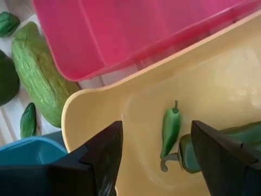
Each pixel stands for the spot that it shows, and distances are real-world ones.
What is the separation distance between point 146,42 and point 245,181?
153 millimetres

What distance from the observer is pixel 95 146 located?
0.237ft

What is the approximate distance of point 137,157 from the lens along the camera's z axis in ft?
0.62

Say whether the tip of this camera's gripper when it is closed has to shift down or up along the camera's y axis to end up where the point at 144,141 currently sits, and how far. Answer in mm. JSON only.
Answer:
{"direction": "down", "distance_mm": 29}

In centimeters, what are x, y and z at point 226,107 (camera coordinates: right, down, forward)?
(9.0, 0.9, 15.9)

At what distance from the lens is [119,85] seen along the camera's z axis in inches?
5.84

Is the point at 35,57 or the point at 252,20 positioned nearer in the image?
the point at 252,20

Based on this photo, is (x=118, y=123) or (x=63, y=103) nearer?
(x=118, y=123)

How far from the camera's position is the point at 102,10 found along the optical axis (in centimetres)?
19.4

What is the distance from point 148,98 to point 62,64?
0.09m

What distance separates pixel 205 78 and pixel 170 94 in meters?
0.04

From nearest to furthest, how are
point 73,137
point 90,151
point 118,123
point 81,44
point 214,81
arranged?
point 90,151
point 118,123
point 73,137
point 214,81
point 81,44

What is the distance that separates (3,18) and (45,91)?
120 millimetres

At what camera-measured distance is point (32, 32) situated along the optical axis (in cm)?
20.2

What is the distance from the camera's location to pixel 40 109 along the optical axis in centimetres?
19.5

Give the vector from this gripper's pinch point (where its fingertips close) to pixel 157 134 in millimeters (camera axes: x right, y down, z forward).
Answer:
(12, 20, 79)

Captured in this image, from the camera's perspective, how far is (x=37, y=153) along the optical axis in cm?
24.4

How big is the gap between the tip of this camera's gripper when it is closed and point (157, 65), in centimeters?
5.0

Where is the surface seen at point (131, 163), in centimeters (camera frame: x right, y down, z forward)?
(0.2, 6.7, 17.9)

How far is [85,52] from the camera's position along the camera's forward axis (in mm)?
185

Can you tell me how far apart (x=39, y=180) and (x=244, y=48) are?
0.17m

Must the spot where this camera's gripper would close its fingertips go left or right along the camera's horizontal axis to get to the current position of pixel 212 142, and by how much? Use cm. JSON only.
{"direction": "right", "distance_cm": 2.0}

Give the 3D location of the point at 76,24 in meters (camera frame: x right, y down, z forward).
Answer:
(-0.056, -0.077, 0.189)

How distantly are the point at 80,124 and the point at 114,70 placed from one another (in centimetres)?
5.1

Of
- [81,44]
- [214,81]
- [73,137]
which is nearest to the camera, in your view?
[73,137]

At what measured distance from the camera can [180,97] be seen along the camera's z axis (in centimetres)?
17.3

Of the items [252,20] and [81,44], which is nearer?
[252,20]
